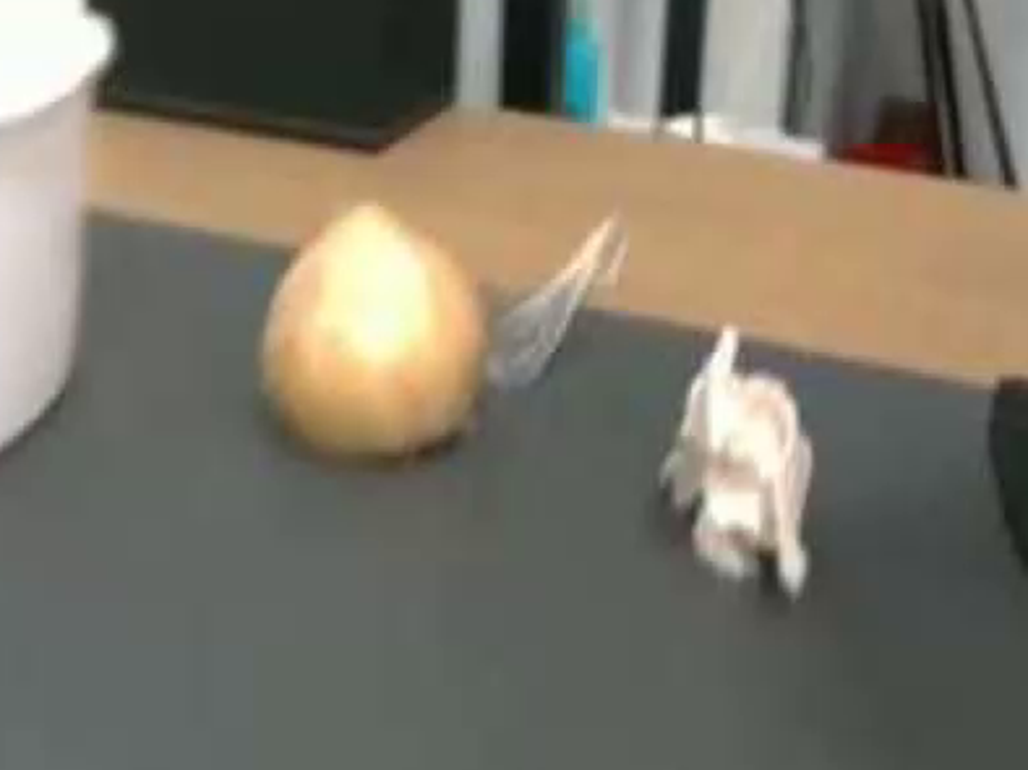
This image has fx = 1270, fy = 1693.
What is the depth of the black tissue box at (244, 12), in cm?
80.7
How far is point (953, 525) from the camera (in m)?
0.398
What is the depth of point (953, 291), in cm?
55.7
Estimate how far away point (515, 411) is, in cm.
46.2
